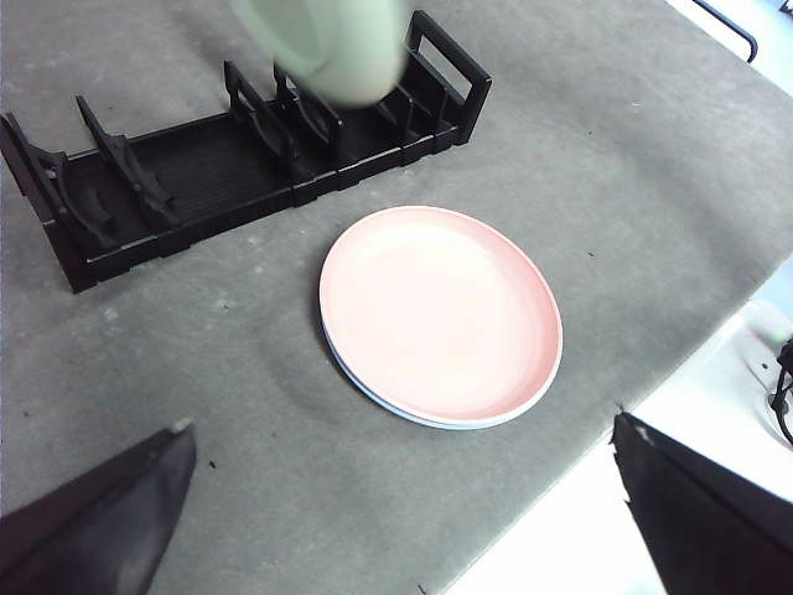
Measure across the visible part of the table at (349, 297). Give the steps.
Actual size ~ 65.3 cm
Opposite edges: (9, 297), (745, 297)
Apparent size = 745 - 9 = 736 px
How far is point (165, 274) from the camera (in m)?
0.444
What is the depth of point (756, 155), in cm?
72.2
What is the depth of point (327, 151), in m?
0.530
